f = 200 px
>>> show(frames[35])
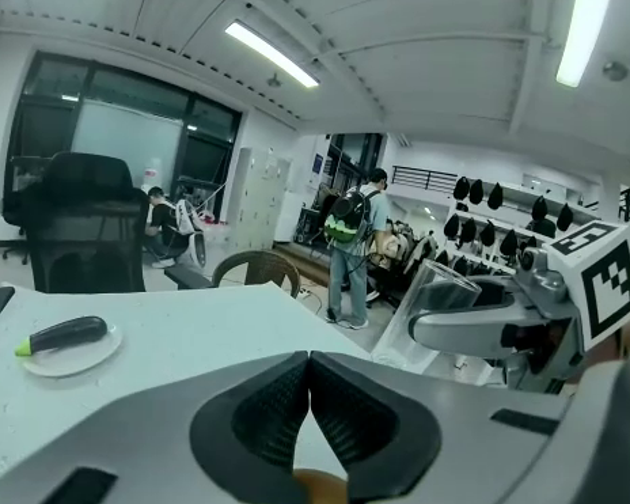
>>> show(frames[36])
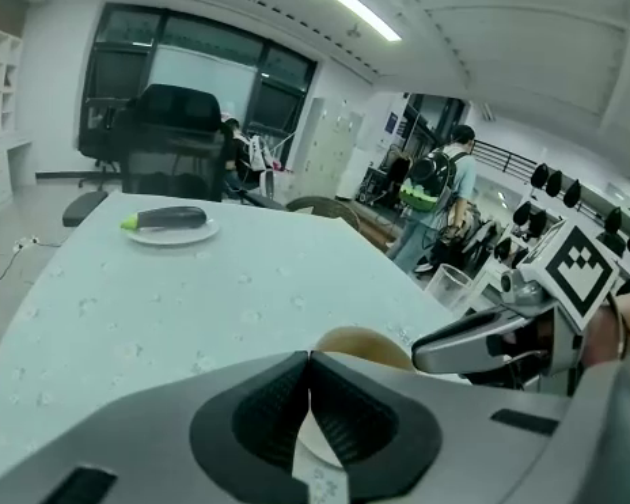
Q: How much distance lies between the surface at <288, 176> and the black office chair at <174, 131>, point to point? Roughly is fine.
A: 2.86 meters
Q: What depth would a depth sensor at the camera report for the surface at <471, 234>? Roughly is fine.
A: 2.31 meters
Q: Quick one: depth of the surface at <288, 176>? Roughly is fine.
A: 3.39 meters
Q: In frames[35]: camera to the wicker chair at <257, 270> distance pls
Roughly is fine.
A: 1.35 meters
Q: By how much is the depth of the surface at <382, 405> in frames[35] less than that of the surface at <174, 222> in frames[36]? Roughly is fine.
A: 0.27 meters
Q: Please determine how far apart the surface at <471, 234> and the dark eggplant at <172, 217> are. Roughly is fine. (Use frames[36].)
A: 3.04 meters
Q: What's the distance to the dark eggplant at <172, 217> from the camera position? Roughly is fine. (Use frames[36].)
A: 0.32 meters
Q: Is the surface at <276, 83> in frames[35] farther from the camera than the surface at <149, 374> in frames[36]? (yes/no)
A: yes
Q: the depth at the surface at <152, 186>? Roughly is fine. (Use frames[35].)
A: 2.20 meters
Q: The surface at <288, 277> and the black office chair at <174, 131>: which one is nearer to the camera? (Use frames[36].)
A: the surface at <288, 277>
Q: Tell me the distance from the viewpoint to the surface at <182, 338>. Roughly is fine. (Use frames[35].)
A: 0.32 meters
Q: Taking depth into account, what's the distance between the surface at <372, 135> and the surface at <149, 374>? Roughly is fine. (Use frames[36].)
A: 4.89 meters
